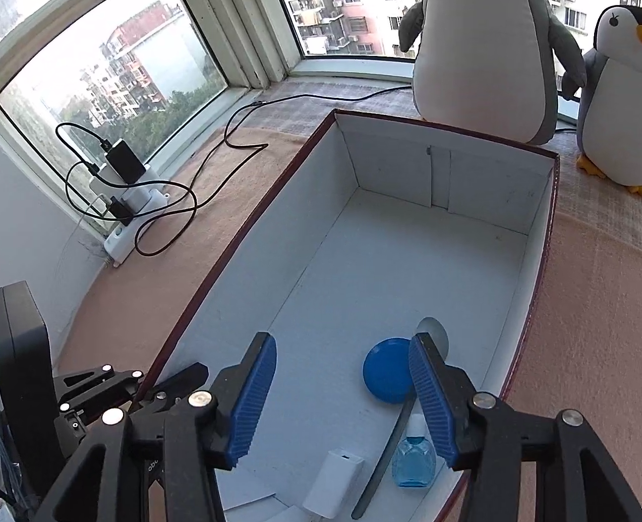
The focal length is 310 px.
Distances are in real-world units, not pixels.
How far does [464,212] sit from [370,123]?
0.395ft

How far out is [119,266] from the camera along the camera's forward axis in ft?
1.320

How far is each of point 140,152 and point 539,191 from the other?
58.0cm

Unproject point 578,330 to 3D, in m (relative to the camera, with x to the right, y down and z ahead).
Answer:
(0.211, 0.059, 0.188)

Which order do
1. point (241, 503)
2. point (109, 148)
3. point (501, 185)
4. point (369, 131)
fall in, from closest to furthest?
point (241, 503) → point (501, 185) → point (369, 131) → point (109, 148)

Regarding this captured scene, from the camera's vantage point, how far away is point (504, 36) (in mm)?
195

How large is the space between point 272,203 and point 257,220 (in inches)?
0.70

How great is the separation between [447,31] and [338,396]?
354 mm

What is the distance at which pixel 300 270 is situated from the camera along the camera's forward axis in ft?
0.944

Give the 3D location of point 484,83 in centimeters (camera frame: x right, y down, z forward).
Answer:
(16.2, -17.9, 24.4)

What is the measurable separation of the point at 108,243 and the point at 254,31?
1.442ft

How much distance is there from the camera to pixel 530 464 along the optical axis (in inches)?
6.05

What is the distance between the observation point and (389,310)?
0.252m

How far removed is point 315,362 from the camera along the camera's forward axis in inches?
9.81

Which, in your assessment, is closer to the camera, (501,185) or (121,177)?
(501,185)

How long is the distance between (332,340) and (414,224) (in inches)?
5.25

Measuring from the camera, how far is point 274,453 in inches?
8.62

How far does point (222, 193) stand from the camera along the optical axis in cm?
40.2

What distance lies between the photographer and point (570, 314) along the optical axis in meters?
0.196

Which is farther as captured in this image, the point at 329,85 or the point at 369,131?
the point at 329,85

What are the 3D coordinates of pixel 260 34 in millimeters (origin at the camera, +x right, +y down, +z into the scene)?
(-118, -411, 451)

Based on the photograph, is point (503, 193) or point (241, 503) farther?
point (503, 193)

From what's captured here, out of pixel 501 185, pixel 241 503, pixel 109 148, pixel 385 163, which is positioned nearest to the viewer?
pixel 241 503
